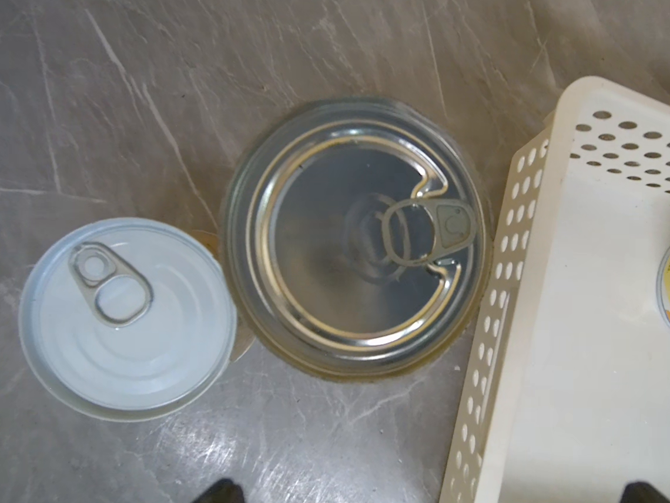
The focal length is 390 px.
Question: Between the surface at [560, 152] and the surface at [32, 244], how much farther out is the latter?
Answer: 8 centimeters

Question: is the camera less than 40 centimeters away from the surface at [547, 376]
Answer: yes

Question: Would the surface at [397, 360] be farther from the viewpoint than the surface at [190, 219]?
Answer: no

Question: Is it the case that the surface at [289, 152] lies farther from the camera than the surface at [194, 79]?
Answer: no

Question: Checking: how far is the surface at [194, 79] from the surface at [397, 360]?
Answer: 19 centimeters

